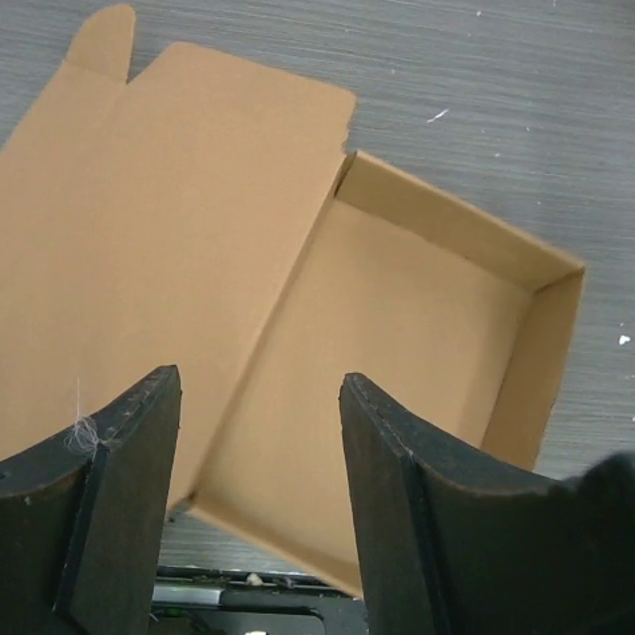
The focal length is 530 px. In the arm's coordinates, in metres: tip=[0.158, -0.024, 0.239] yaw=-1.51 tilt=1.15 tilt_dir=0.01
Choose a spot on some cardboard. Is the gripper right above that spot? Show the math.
Cardboard: at (179, 214)
Spot straight below the gripper: (223, 418)
Error right in the picture ≈ -0.033 m
Error up in the picture ≈ 0.137 m
Picture right, in the arm's axes = (cos(yaw), sin(yaw)) = (cos(-1.51), sin(-1.51)) = (0.061, -0.998)
Picture up, in the arm's axes = (-sin(yaw), cos(yaw)) = (0.998, 0.061)
Move = error right · picture right + error up · picture up = -0.033 · (0.061, -0.998) + 0.137 · (0.998, 0.061) = (0.135, 0.041) m
Goal = tip + move = (0.158, -0.024) + (0.135, 0.041) = (0.293, 0.017) m
Length of the move = √(0.135² + 0.041²) = 0.141 m
Lined up (within 0.02 m)? 0.141 ≥ 0.02, so no
